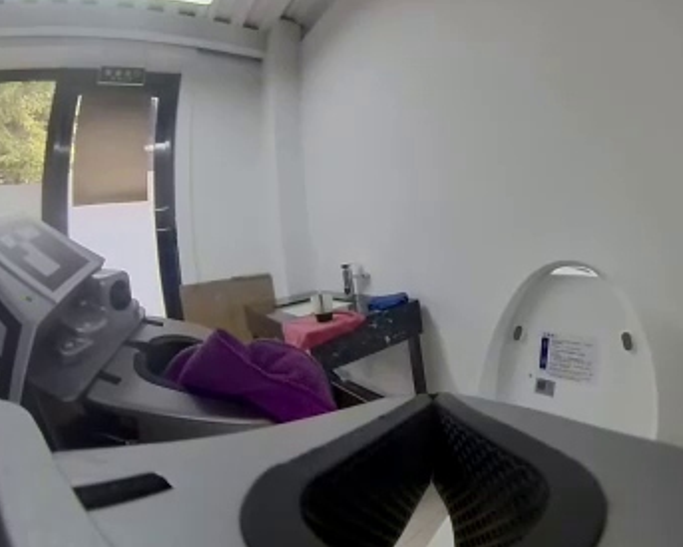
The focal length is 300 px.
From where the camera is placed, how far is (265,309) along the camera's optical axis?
1754 mm

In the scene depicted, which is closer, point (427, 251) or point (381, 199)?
point (427, 251)

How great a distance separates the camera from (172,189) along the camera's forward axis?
210.6 cm

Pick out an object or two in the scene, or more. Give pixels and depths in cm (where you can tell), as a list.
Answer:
- cloth (245, 376)
- lid (568, 349): 54.8 cm

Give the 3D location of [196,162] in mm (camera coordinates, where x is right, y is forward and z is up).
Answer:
(-1080, 2112, 762)

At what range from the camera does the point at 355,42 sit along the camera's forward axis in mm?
1444

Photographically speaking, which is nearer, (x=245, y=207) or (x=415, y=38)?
(x=415, y=38)

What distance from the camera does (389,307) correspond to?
120.1 centimetres

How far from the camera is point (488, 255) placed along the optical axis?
36.34 inches

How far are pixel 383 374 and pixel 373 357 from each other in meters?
0.111

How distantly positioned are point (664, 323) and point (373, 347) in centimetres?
95.6

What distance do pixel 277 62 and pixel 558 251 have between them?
2197 millimetres

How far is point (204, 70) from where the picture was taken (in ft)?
6.769

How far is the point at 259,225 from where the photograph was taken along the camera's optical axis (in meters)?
2.287

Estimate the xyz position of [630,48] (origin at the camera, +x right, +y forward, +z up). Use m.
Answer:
(0.707, 0.405, 0.587)

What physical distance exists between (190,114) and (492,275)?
232.6cm

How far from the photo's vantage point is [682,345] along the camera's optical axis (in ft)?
1.412

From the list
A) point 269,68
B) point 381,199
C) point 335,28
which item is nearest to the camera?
point 381,199
